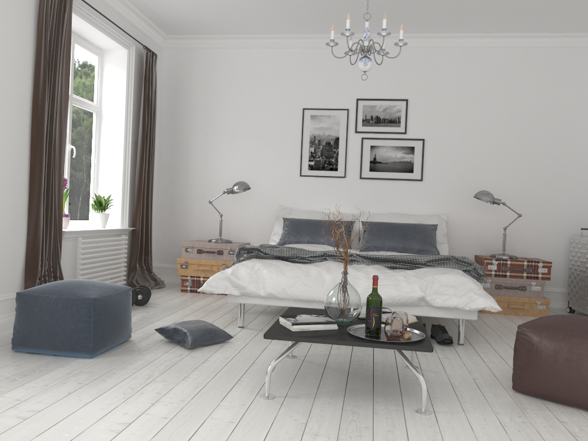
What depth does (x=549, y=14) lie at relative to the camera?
522 cm

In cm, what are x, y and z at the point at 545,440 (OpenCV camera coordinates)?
(106, 93, 220)

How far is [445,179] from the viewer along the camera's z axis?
5987 millimetres

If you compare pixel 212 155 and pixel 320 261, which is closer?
pixel 320 261

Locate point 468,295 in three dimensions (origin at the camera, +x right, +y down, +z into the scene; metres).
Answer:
(1.22, 0.52, 3.65)

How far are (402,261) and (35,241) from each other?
2924 millimetres

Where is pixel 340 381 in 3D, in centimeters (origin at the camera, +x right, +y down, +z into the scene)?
(26, 89, 287)

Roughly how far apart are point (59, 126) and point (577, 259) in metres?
5.12

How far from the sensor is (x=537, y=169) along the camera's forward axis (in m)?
5.83

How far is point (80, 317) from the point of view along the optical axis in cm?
306

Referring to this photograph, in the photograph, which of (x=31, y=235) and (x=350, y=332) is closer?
(x=350, y=332)

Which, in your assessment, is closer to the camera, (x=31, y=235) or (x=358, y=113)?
(x=31, y=235)

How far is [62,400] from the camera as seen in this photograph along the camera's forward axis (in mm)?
2424

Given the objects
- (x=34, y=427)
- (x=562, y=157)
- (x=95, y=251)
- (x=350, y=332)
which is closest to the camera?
(x=34, y=427)

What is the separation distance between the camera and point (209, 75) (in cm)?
640

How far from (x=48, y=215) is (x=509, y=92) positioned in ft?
16.1

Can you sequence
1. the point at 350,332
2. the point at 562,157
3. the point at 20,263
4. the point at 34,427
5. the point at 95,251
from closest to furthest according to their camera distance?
the point at 34,427 → the point at 350,332 → the point at 20,263 → the point at 95,251 → the point at 562,157

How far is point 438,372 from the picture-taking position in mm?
3117

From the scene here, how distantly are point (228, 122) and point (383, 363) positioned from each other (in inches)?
157

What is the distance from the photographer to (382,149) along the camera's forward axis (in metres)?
6.08

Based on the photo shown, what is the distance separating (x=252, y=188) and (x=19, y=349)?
3.59 m

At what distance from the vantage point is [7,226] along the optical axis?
153 inches

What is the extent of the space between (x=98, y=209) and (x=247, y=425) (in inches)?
151
